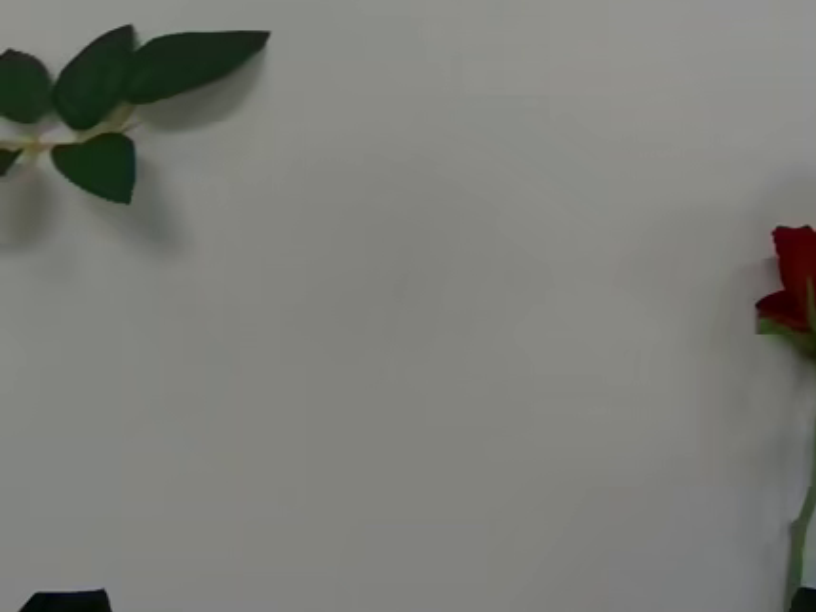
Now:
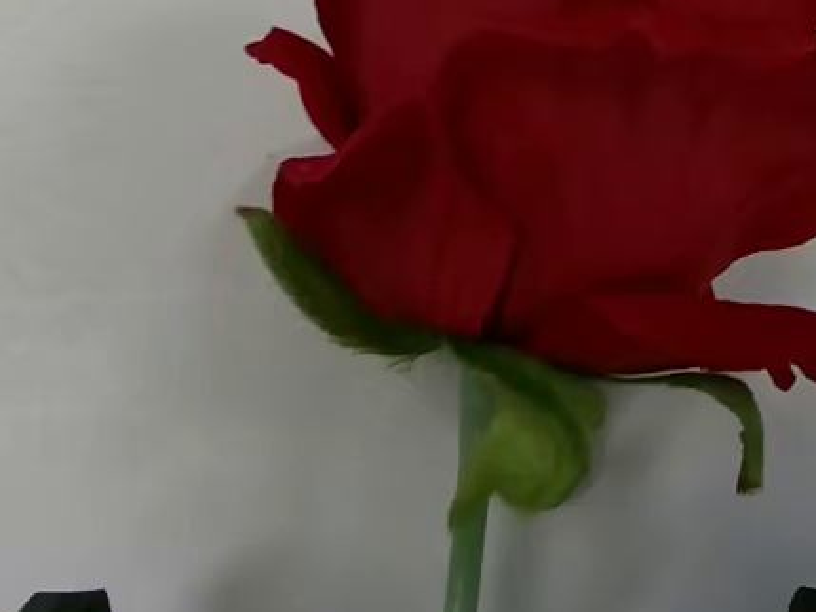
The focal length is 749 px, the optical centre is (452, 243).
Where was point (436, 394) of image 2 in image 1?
[791, 374]
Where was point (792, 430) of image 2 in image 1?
out of view
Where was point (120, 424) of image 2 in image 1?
[674, 347]
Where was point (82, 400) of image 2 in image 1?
[662, 334]
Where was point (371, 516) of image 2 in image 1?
[762, 412]
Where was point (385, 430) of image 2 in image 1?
[770, 381]
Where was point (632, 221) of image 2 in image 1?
out of view
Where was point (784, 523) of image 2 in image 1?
out of view
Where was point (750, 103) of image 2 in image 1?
out of view
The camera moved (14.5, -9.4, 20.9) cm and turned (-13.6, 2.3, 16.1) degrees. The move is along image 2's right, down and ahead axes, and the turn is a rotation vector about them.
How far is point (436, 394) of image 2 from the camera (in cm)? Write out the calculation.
Same point in image 1: (791, 374)
Lens distortion: small
Without the rotation = (791, 374) rotated by (13.6, -2.3, -16.1) degrees = (754, 103)
Parallax in x = 754 - 436 = 318 px
Pixels from centre = 754 - 452 = 302 px
Depth = (focal length * move right - pixels from centre * move ahead) / parallax = (749 * 14.5 - 302 * 20.9) / 318 = (10860.5 - 6311.8) / 318 = 4548.7 / 318 = 14.3 cm
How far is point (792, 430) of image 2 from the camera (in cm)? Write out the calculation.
Same point in image 1: out of view, so can't triangulate
Depth ~ 14.6 cm
